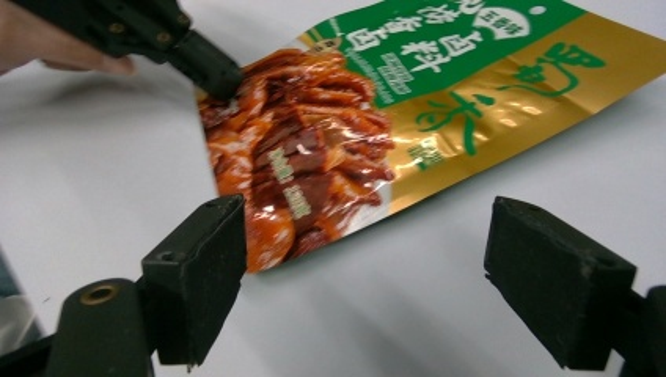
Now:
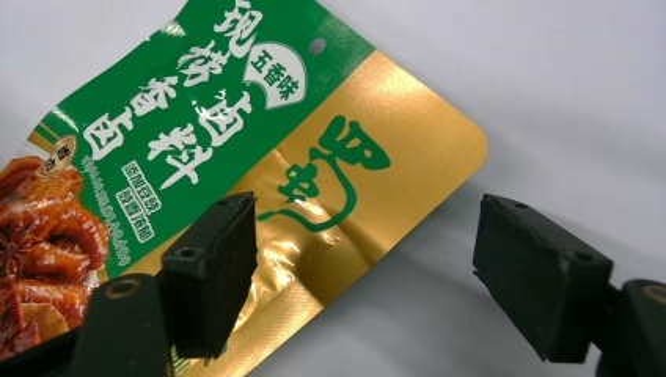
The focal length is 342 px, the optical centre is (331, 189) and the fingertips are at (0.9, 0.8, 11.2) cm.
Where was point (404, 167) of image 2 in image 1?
[617, 66]
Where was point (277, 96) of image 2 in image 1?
[504, 33]
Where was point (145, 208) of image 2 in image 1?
[400, 78]
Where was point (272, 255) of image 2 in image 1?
[512, 106]
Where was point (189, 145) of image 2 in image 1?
[432, 52]
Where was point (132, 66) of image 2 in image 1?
[381, 9]
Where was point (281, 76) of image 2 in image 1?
[507, 24]
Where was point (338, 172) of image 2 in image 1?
[561, 68]
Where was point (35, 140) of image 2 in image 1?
[302, 39]
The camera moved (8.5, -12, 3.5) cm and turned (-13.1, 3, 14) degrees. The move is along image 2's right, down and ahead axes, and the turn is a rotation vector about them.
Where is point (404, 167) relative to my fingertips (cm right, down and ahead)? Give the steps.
Same point in image 1: (617, 66)
Lens distortion: small
Without the rotation = (617, 66) rotated by (13.1, -3, -14) degrees = (574, -98)
Disparity in y = -98 - 167 = -265 px
Pixels from centre = -98 - 189 = -287 px
Depth = (focal length * move down - pixels from centre * move ahead) / disparity = (342 * (-12) - (-287) * 3.5) / (-265) = (-4104 - (-1004.5)) / (-265) = -3099.5 / (-265) = 11.7 cm
Right of the camera = (x - centre x) * depth / focal length = (404 - 331) * 11.7 / 342 = 2.5 cm
Down from the camera = (y - centre y) * depth / focal length = (167 - 189) * 11.7 / 342 = -0.8 cm
Offset = (right, down, depth) - fingertips = (2.5, -0.8, 11.7) - (0.9, 0.8, 11.2) = (1.6, -1.6, 0.5) cm
Between the fingers? maybe
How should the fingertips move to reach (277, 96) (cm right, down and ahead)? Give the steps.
Same point in image 1: (504, 33)
Lens distortion: small
Without the rotation = (504, 33) rotated by (13.1, -3, -14) degrees = (449, -112)
Disparity in y = -112 - 96 = -208 px
Pixels from centre = -112 - 189 = -301 px
Depth = (focal length * move down - pixels from centre * move ahead) / disparity = (342 * (-12) - (-301) * 3.5) / (-208) = (-4104 - (-1053.5)) / (-208) = -3050.5 / (-208) = 14.7 cm
Right of the camera = (x - centre x) * depth / focal length = (277 - 331) * 14.7 / 342 = -2.3 cm
Down from the camera = (y - centre y) * depth / focal length = (96 - 189) * 14.7 / 342 = -4.0 cm
Offset = (right, down, depth) - fingertips = (-2.3, -4.0, 14.7) - (0.9, 0.8, 11.2) = (-3.2, -4.8, 3.5) cm
Between the fingers? no
